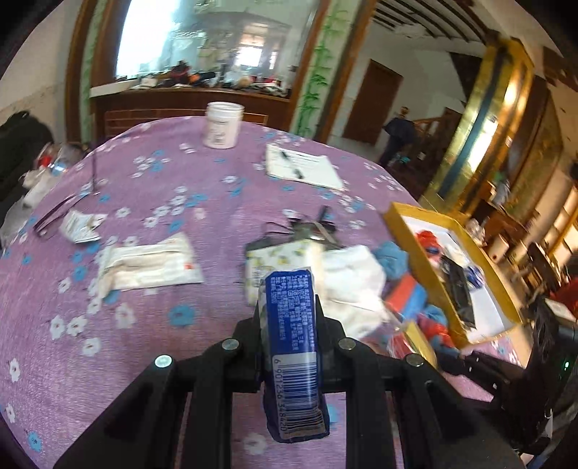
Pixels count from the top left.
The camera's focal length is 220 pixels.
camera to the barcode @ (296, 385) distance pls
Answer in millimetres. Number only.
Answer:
68
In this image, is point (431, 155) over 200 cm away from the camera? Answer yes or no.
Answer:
yes
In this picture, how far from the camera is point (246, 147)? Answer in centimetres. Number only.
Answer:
52.3
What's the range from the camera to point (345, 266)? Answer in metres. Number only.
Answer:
0.191
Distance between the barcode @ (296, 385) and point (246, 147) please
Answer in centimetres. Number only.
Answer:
55.4
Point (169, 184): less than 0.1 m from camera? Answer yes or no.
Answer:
no
